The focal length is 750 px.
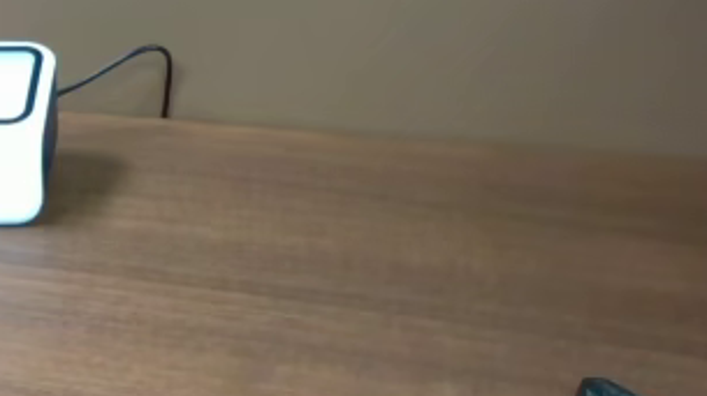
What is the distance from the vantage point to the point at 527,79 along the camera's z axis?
0.622 m

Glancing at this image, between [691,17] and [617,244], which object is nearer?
[617,244]

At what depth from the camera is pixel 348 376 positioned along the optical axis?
0.384 metres

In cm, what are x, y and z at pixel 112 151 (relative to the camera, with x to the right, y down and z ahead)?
(-18.8, -3.5, 56.6)

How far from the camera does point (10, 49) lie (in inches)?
19.55

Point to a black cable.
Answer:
(168,82)

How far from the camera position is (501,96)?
0.629 metres

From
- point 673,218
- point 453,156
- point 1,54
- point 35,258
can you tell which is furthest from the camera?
point 453,156

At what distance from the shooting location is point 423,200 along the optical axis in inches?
21.70

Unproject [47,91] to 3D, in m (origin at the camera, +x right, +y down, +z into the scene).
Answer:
(-0.204, -0.071, 0.473)

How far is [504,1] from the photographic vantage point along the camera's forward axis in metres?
0.590

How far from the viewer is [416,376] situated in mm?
392

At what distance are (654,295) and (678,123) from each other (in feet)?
0.709

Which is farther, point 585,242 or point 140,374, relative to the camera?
point 585,242

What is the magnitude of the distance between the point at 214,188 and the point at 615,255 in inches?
10.35

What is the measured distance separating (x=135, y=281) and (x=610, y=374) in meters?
0.254

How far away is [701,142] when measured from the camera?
653 millimetres

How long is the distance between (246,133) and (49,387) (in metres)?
0.314
